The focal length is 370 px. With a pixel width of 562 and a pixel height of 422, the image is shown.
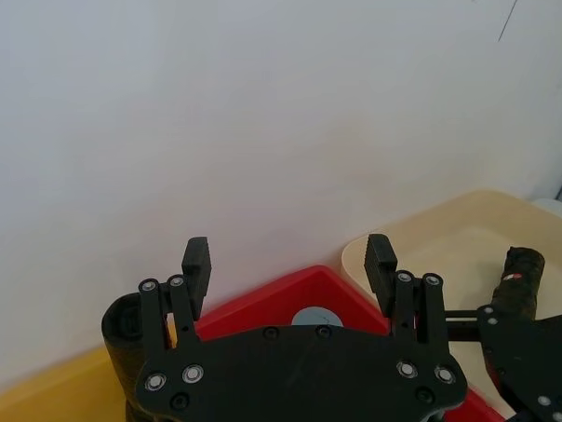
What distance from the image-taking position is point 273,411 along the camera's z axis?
0.10 meters

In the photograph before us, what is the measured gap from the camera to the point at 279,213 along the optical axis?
37.4 cm

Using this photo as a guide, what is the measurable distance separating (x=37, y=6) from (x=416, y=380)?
0.792ft

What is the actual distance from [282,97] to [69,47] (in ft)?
0.52

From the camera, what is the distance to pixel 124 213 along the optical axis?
27.1 cm

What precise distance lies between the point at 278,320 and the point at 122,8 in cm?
33.8

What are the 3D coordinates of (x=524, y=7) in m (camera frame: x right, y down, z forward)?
(0.286, -0.238, 0.432)

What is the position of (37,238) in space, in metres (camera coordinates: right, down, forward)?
(-0.163, 0.018, 0.241)

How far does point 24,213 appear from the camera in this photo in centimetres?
22.9

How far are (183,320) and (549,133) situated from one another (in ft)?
2.56

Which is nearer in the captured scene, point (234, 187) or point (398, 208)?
point (234, 187)

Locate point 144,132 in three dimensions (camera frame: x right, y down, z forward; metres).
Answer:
(-0.095, -0.054, 0.253)

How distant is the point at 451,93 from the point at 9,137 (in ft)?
1.46

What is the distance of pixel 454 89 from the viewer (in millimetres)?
442

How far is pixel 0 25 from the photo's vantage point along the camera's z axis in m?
0.18

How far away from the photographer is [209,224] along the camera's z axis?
0.32 metres

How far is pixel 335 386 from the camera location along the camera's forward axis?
10.3cm

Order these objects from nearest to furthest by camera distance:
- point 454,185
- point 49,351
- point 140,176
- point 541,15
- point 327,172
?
1. point 140,176
2. point 49,351
3. point 327,172
4. point 541,15
5. point 454,185

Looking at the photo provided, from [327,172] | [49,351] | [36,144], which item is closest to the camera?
[36,144]

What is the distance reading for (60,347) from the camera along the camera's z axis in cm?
29.9

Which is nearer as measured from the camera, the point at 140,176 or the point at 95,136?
the point at 95,136

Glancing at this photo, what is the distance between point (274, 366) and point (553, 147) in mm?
845
